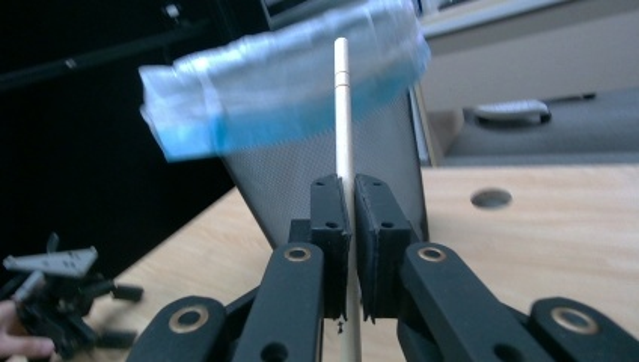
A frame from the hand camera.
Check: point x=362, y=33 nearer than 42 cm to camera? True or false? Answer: true
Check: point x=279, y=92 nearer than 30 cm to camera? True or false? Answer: true
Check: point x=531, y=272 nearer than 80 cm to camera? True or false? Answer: true
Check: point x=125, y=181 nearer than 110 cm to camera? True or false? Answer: false
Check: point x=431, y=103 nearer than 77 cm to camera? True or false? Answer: false
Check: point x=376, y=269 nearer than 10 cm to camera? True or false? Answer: true
